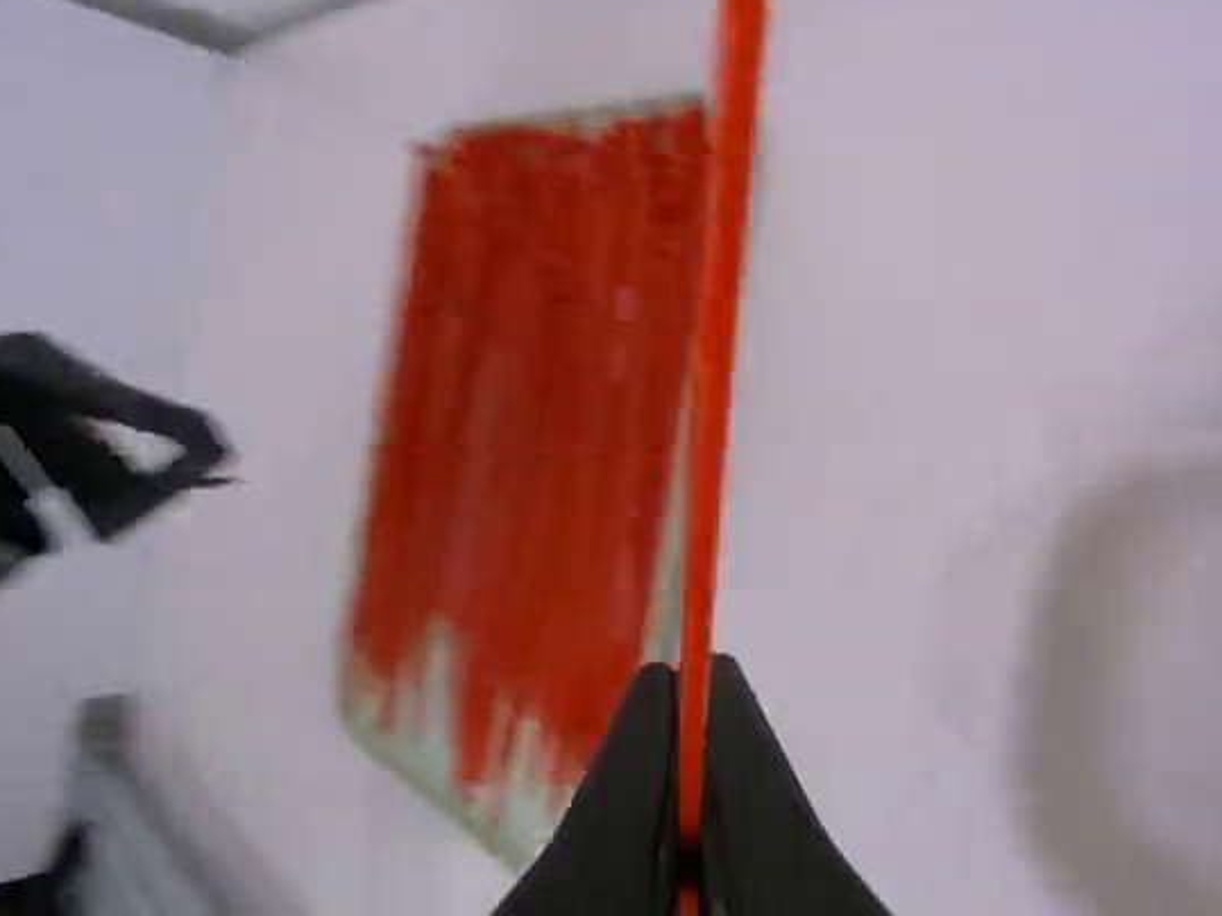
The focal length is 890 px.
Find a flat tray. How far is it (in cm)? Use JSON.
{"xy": [540, 486], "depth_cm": 44.9}
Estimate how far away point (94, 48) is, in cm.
75.6
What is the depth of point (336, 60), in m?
0.689
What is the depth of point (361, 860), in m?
0.531
